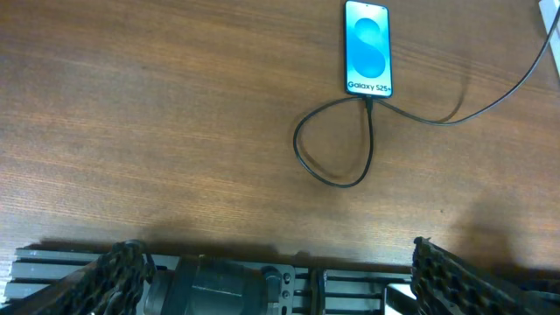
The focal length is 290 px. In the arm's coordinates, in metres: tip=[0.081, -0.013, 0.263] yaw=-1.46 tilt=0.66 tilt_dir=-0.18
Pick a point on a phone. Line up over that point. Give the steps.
Phone: pixel (368, 80)
Spot straight below the gripper: (232, 220)
Error right in the picture ≈ 0.194 m
Error up in the picture ≈ 0.206 m
Picture right, in the arm's axes = (cos(yaw), sin(yaw)) = (cos(-1.46), sin(-1.46)) = (0.111, -0.994)
Picture up, in the arm's axes = (-sin(yaw), cos(yaw)) = (0.994, 0.111)
Move = error right × picture right + error up × picture up = 0.194 × (0.111, -0.994) + 0.206 × (0.994, 0.111) = (0.226, -0.170) m
Target = tip + move = (0.081, -0.013) + (0.226, -0.170) = (0.307, -0.183) m
Distance to move = √(0.226² + (-0.170)²) = 0.283 m
Already lined up (within 0.02 m)? 0.283 ≥ 0.02, so no
